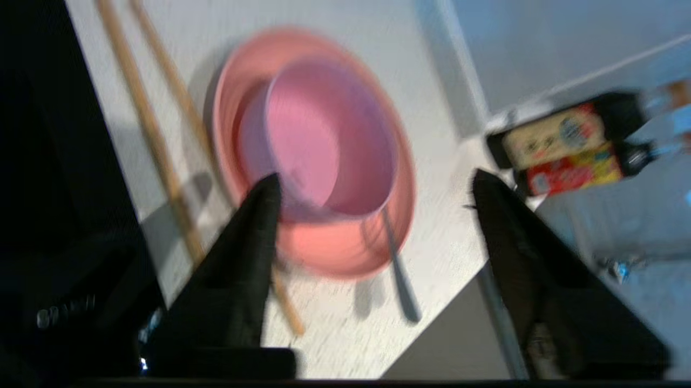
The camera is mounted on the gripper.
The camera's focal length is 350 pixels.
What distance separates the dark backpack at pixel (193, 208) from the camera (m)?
not found
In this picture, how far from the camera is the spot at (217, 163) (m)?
0.207
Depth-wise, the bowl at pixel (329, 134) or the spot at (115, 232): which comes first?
spot at (115, 232)
